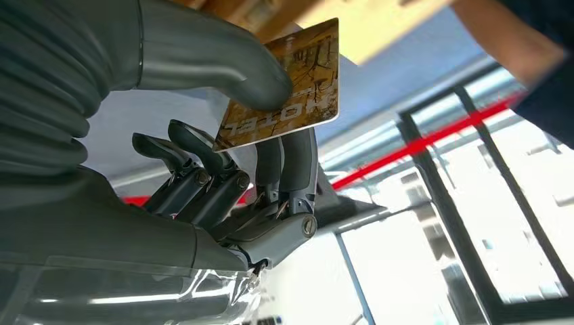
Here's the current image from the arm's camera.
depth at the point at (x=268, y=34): 22.3 cm
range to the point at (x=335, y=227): 74.2 cm
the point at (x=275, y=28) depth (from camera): 21.8 cm
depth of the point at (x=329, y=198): 80.4 cm
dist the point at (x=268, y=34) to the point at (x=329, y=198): 62.5 cm
